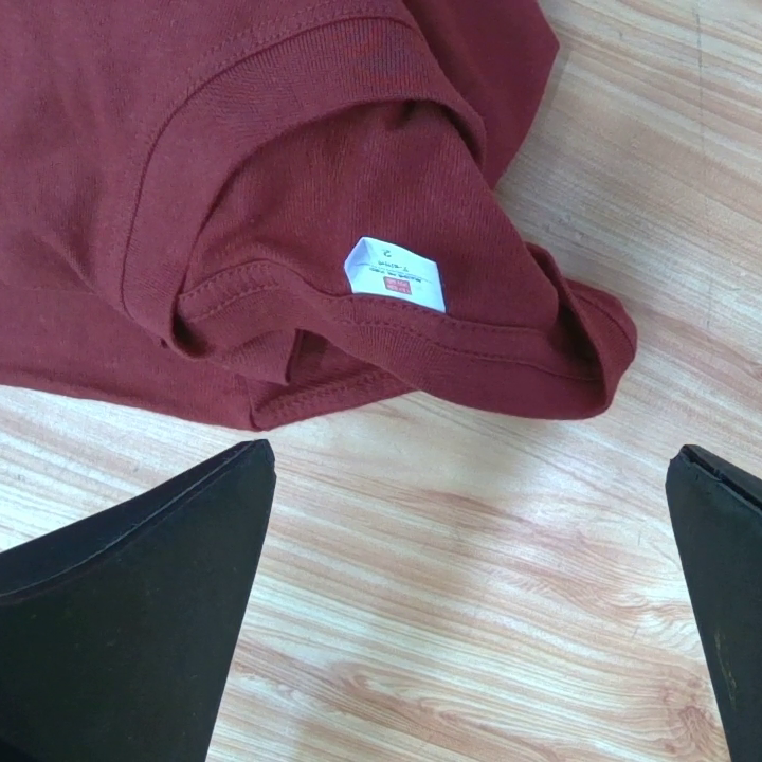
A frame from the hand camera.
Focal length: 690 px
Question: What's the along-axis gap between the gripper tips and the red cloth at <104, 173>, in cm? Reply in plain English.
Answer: In the pointing direction, the distance still to close between the jaws and the red cloth at <104, 173> is 9.5 cm.

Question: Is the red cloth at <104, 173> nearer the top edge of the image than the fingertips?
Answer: Yes.

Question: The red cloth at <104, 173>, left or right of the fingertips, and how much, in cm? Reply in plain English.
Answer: Seen from the wrist camera, the red cloth at <104, 173> is offset from the fingertips by 10.9 cm left.

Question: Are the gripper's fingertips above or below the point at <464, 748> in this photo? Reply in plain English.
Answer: The gripper's fingertips appear above the point at <464, 748> in the photo.

